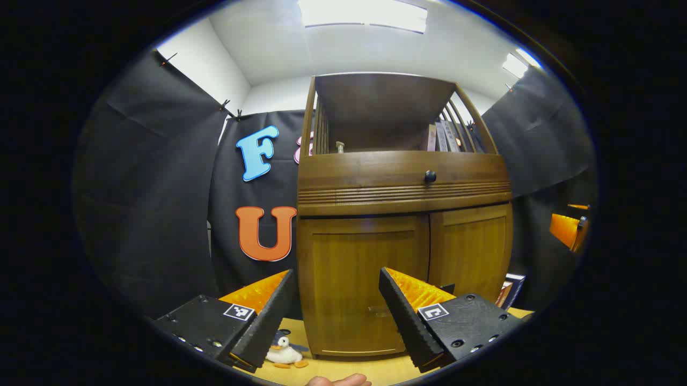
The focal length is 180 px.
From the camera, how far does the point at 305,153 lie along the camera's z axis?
351mm

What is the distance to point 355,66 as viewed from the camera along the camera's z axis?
116.8 centimetres

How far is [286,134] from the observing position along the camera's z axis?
769 millimetres

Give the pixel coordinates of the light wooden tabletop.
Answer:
(349, 367)

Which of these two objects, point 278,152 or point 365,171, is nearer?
point 365,171

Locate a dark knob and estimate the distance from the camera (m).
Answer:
(430, 176), 0.290 m

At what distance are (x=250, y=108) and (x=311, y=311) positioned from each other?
1.478 meters

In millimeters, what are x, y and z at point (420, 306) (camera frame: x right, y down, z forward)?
(45, 73, 72)

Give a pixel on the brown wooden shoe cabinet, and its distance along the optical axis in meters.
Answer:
(402, 182), 0.299 meters

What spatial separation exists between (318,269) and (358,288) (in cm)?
8.9

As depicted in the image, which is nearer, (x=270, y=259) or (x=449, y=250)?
(x=449, y=250)

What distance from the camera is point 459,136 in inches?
19.45

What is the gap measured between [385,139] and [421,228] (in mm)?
549

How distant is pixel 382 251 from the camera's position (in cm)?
28.8

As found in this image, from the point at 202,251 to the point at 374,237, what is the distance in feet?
2.273

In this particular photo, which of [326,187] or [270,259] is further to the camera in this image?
[270,259]

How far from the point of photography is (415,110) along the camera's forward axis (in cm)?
58.5

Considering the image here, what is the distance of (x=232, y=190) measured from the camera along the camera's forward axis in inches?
25.61

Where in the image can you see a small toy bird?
[284,355]

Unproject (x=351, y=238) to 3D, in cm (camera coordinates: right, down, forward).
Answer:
(1.6, 8.5, 29.1)

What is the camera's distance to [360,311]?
0.275 metres
